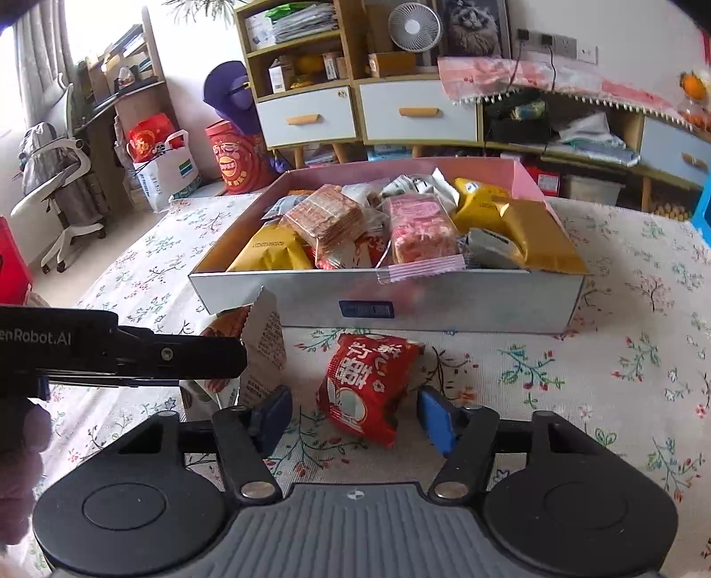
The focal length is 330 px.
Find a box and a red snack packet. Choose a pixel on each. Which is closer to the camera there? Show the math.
Box: at (383, 63), depth ≈ 78.9 cm
Red snack packet: at (364, 386), depth ≈ 14.0 cm
Depths: 14.0 < 78.9
Closer to the camera: red snack packet
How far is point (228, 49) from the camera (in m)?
1.045
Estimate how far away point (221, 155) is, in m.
1.240
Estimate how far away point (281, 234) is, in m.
0.220
